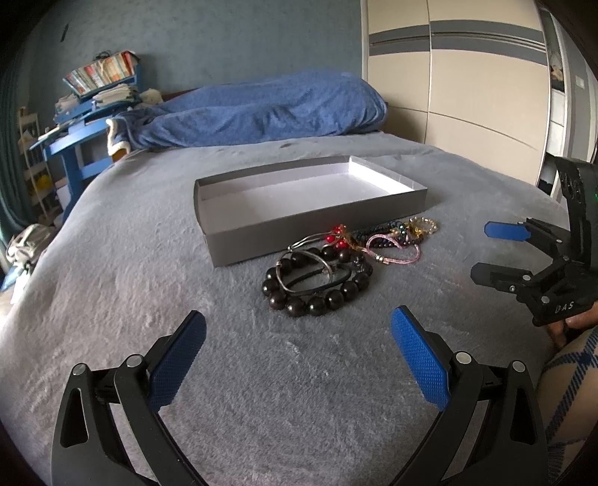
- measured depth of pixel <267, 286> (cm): 17.4
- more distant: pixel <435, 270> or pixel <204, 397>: pixel <435, 270>
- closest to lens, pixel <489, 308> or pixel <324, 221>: pixel <489, 308>
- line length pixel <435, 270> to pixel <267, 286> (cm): 15.7
